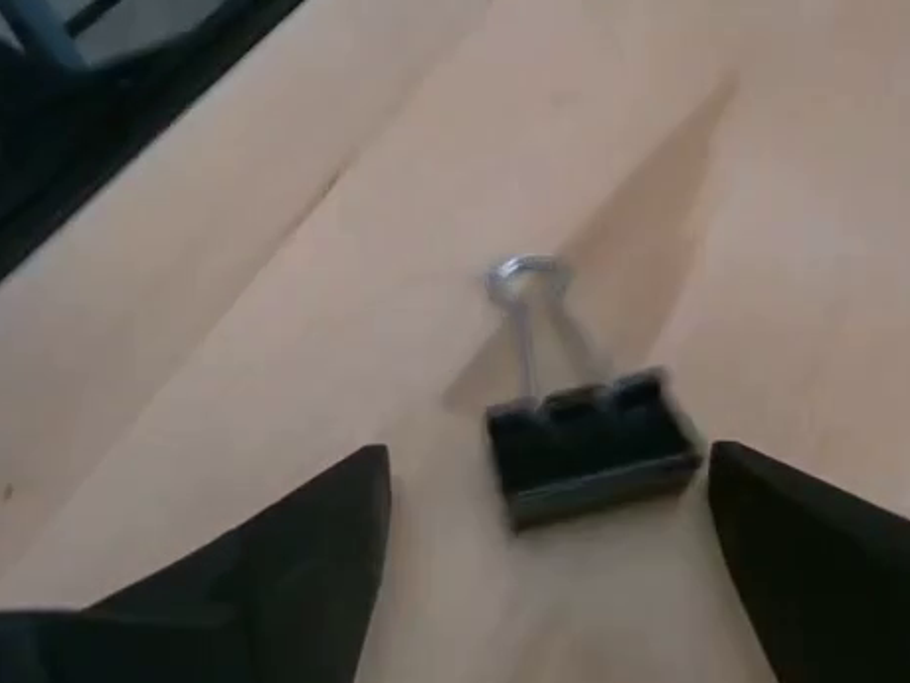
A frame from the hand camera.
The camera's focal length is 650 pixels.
Work out how far the binder clip at pixel (x=590, y=450) is from the camera's viewpoint.
a: 0.31 meters
b: 0.10 meters
c: 0.18 meters
d: 0.54 meters
b: 0.10 meters

